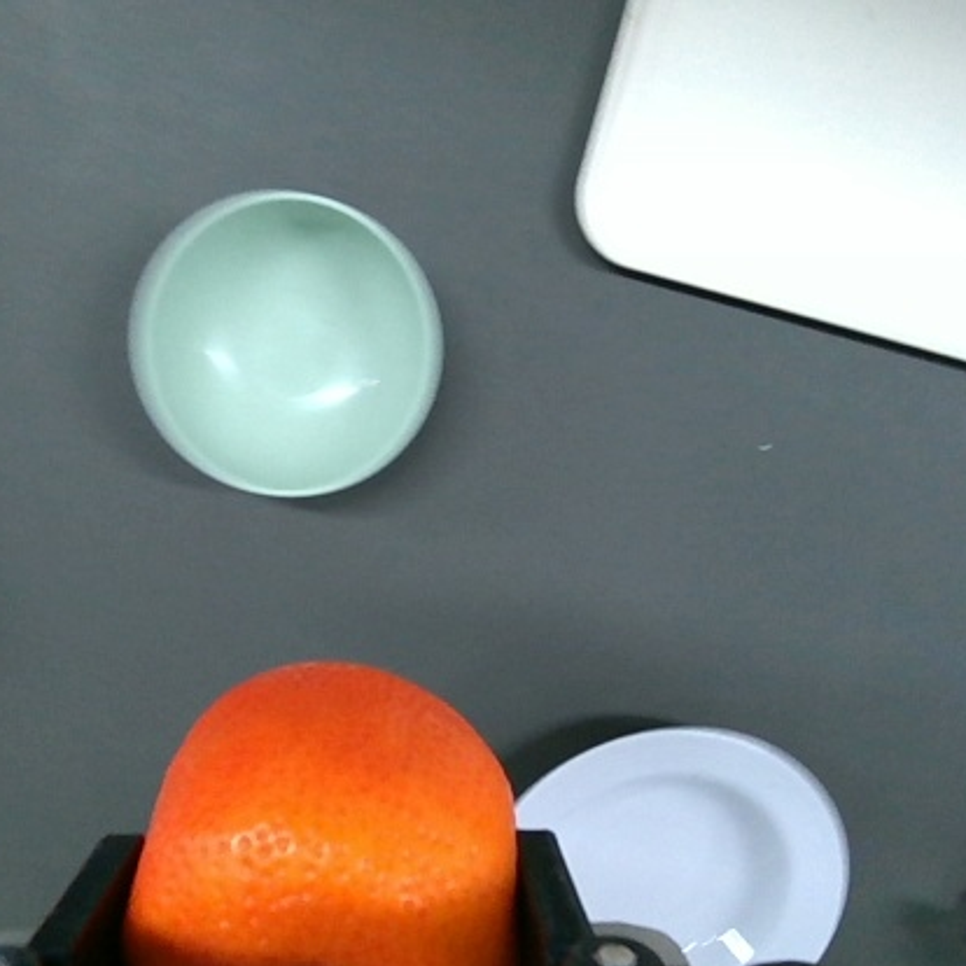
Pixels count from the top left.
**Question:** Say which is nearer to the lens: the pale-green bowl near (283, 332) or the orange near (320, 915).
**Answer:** the orange

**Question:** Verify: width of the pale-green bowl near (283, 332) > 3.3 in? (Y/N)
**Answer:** Y

